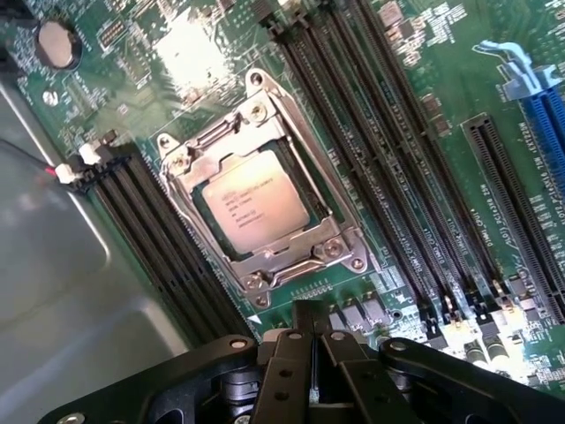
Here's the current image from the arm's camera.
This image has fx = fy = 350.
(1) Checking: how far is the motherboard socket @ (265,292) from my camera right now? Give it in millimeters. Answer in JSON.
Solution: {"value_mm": 184}
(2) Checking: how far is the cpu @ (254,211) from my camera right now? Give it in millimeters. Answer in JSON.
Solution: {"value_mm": 163}
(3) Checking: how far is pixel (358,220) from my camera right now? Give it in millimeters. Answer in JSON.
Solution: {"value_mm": 156}
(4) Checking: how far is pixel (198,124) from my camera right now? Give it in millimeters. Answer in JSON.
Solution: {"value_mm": 165}
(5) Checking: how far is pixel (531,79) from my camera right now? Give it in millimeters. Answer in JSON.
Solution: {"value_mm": 112}
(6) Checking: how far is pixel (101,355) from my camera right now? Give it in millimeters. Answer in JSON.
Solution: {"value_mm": 171}
